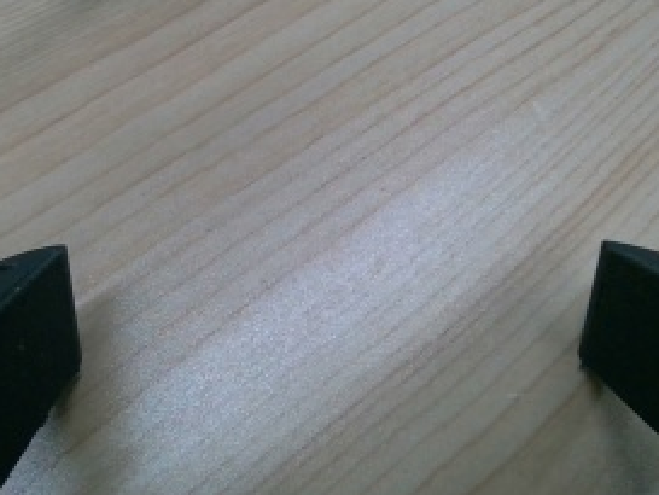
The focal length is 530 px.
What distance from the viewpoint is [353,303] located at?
0.441ft

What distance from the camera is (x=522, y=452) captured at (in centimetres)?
12.3

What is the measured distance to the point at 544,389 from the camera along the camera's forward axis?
0.129m

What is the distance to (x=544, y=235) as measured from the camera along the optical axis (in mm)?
147

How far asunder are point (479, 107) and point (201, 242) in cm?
9.4

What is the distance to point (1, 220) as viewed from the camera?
0.136m

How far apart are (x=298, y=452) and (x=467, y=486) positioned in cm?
3.7

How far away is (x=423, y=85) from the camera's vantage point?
16.7 cm

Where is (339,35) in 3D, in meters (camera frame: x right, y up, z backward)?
(0.003, 0.071, -0.174)

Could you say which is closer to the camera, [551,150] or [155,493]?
[155,493]

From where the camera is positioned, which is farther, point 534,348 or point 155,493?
point 534,348

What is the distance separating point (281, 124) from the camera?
6.17 inches

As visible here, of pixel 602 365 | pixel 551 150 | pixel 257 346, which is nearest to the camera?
pixel 602 365

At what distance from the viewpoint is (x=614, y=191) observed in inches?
6.10

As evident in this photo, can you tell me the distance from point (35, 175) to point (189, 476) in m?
0.095

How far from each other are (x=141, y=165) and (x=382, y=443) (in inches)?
3.87

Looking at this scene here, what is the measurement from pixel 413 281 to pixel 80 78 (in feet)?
0.397

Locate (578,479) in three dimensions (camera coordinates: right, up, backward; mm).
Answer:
(54, -50, -121)

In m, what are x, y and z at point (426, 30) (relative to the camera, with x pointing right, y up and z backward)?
(0.032, 0.073, -0.177)

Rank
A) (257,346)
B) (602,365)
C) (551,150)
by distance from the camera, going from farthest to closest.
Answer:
(551,150), (257,346), (602,365)

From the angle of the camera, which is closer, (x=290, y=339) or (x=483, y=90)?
(x=290, y=339)

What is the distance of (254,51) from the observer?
6.64 inches

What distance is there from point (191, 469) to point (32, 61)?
13.7 centimetres
